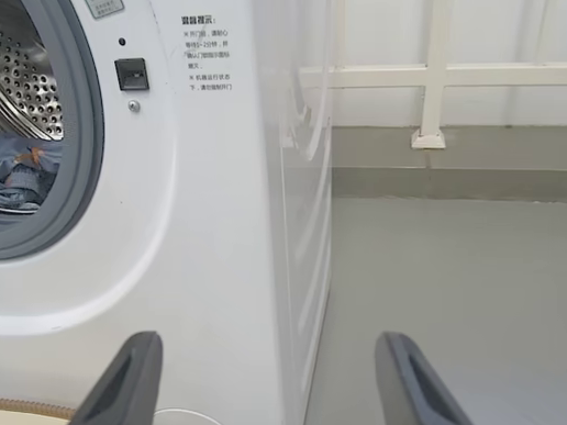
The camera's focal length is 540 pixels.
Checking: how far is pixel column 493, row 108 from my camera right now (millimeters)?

1185 mm

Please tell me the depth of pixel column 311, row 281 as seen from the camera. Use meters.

0.635 m

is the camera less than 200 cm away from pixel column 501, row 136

yes

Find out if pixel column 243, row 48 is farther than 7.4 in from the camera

yes

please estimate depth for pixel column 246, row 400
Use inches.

19.1 in

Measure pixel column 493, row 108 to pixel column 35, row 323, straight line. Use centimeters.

101.9 cm

